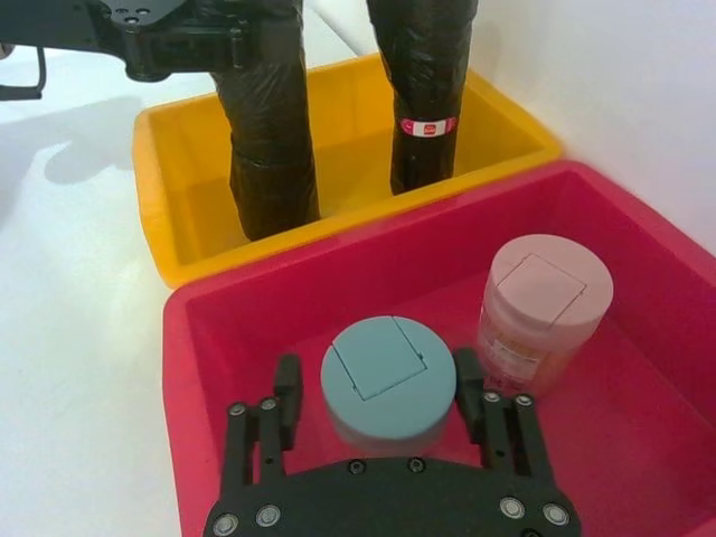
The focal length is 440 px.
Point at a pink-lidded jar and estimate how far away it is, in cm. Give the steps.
Location: (545, 297)
Opposite edges: (484, 296), (595, 329)
Size in the image = √((595 - 484)² + (329 - 296)²) = 116 px
Physical size ≈ 4.6 cm
Depth = focal length × physical size / size in the image = 440 × 4.6 / 116 = 17.4 cm
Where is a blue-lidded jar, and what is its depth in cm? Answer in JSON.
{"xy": [385, 364], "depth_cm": 16.2}
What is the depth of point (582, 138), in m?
0.259
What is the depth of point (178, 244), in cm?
24.1
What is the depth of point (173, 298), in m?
0.204
